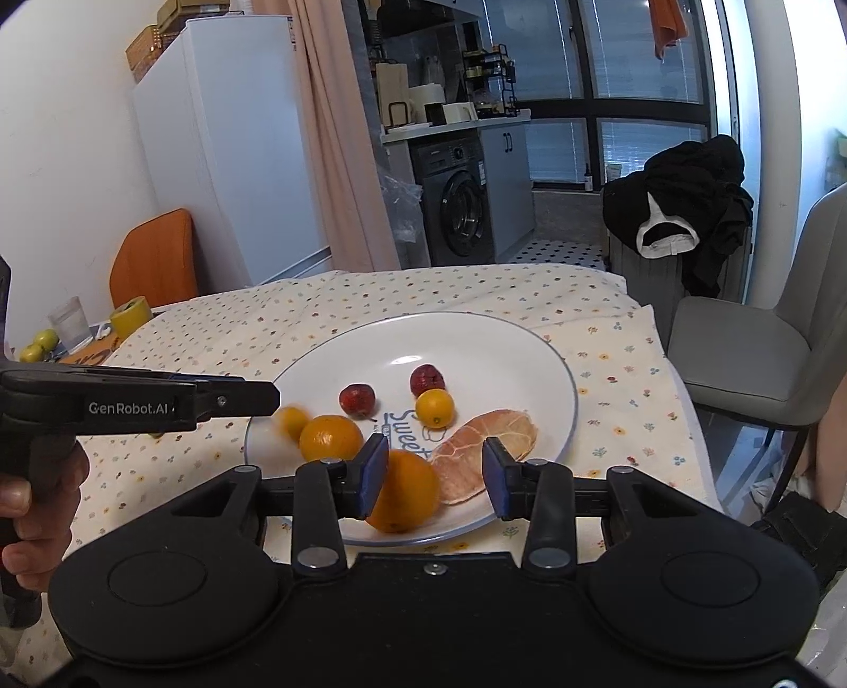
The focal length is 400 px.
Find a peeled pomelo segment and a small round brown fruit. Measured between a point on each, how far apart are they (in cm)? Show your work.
Peeled pomelo segment: at (457, 459), depth: about 20.6 cm
Small round brown fruit: at (357, 400), depth: about 26.3 cm
Difference across the image: about 6.9 cm
Depth difference = 26.3 - 20.6 = 5.7 cm
Total distance = sqrt(difference across the image^2 + depth difference^2) = sqrt(6.9^2 + 5.7^2) = 8.9 cm
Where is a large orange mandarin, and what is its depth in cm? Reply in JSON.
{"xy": [407, 503], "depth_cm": 14.7}
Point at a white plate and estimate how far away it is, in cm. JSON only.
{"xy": [492, 364], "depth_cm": 28.1}
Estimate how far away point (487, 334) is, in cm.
29.2
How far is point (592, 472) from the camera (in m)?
0.193
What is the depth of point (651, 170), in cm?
89.2
